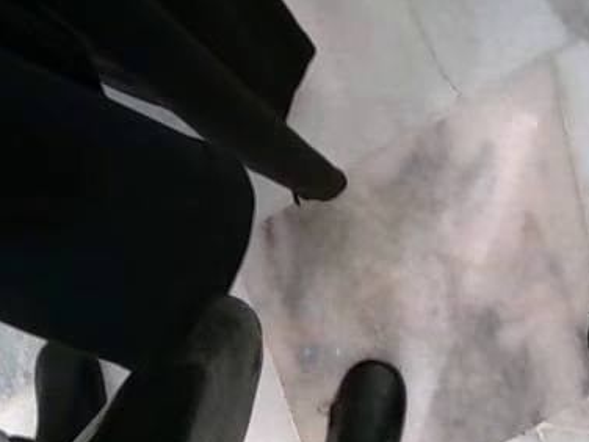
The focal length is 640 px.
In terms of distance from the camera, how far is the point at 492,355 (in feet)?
1.965

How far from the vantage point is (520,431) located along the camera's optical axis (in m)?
0.586

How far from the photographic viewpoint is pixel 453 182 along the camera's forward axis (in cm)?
62.7

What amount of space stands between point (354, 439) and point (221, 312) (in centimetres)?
48.8

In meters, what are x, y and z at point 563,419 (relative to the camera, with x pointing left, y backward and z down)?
(-0.259, -0.584, 0.191)

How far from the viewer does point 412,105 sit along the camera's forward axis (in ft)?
2.115

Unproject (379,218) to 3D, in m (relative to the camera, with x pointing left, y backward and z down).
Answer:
(-0.086, -0.631, -0.002)

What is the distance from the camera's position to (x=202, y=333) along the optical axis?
8.4cm

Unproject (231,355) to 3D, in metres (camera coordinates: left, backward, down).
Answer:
(0.008, -0.085, 0.018)

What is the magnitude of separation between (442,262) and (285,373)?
0.191 metres

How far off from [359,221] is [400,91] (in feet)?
0.458

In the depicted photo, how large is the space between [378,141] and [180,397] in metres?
0.591

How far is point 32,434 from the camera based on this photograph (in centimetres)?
65.1

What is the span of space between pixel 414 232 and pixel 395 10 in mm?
231

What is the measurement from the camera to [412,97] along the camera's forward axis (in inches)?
25.42

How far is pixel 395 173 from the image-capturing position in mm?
636

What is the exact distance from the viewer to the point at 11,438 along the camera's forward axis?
0.516 meters

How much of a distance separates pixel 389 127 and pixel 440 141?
54 mm
